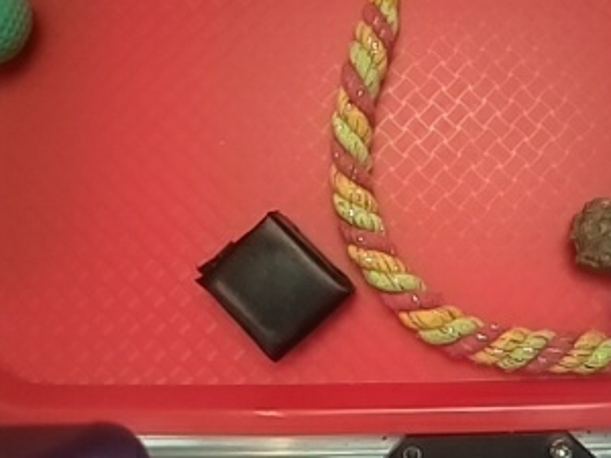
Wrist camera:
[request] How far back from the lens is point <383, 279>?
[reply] 27.8 cm
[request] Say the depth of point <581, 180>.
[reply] 27.7 cm
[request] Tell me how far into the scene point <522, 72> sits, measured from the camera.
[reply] 28.6 cm
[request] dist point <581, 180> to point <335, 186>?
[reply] 10.6 cm
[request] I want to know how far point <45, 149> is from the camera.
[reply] 31.9 cm
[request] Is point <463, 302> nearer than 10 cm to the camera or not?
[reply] no
